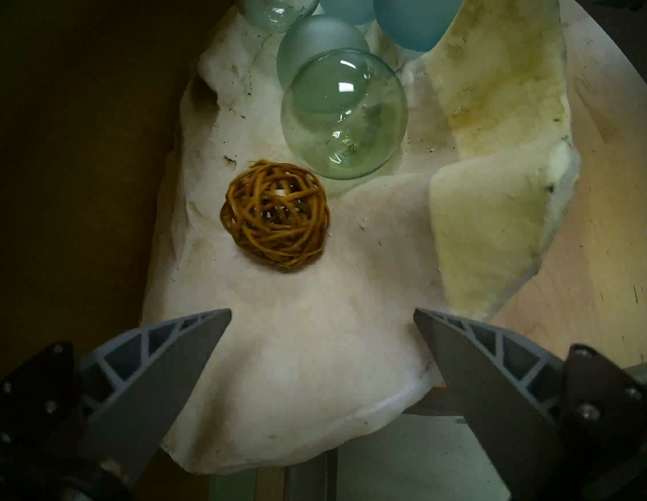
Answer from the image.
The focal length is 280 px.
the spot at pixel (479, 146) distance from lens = 193 millimetres
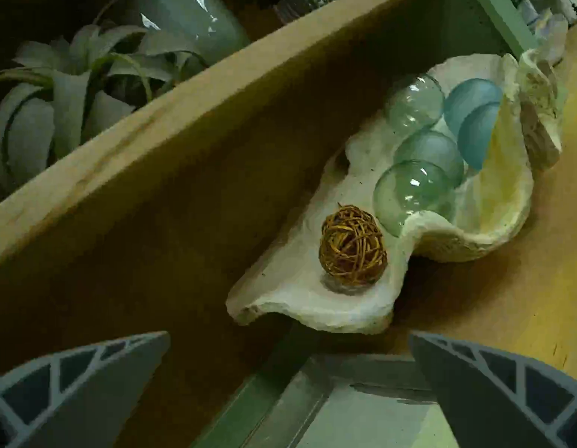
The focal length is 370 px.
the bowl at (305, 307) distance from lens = 353 millimetres
